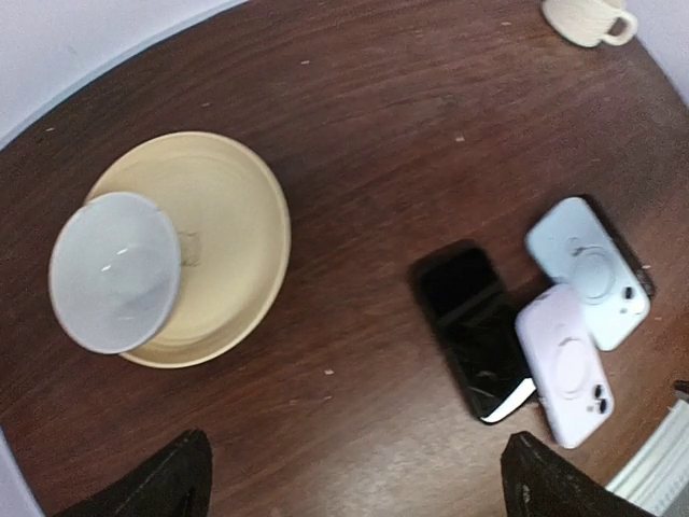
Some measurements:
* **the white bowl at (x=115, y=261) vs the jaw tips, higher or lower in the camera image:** Higher.
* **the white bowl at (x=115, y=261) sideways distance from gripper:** Left: 20.6 centimetres.
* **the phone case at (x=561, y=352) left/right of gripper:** Right.
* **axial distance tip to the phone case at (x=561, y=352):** 16.6 centimetres.
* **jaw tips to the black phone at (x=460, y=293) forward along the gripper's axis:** 20.1 centimetres.
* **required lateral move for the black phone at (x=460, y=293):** Right.
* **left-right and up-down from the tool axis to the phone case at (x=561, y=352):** Right: 18.3 centimetres; down: 9.8 centimetres.
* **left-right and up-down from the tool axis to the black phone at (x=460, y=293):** Right: 8.6 centimetres; down: 5.4 centimetres.
